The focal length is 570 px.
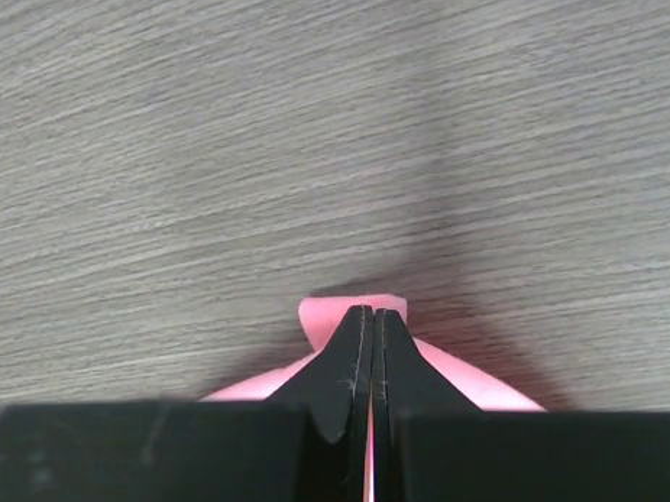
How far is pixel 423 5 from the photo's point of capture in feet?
0.597

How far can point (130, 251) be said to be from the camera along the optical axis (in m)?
0.238

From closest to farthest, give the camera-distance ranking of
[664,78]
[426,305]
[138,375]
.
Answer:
[664,78]
[426,305]
[138,375]

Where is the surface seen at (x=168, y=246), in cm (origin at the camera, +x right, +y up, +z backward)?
(-6.6, 0.2, -23.2)

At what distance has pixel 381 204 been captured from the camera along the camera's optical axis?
0.654ft

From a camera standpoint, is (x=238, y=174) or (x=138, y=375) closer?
(x=238, y=174)

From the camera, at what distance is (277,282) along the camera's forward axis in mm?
219

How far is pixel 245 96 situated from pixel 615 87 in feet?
0.413

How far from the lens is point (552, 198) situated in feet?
0.589

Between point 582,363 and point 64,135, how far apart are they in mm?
218

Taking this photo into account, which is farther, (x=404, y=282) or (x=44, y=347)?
(x=44, y=347)

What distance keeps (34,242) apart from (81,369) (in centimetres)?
5.9

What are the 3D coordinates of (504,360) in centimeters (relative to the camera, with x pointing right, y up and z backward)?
(6.0, -3.9, -19.5)

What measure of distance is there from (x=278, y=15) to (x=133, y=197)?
9.2 cm

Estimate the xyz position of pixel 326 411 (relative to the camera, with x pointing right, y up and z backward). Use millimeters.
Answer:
(-1, -23, -80)

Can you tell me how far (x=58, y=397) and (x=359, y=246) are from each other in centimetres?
16.3

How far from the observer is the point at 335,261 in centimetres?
20.9

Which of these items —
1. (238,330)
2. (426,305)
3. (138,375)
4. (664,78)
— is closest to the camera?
(664,78)

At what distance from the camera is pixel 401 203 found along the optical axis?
197 millimetres

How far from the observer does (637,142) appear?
0.168m

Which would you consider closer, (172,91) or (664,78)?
(664,78)

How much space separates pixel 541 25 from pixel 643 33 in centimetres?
3.0

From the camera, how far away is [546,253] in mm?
184
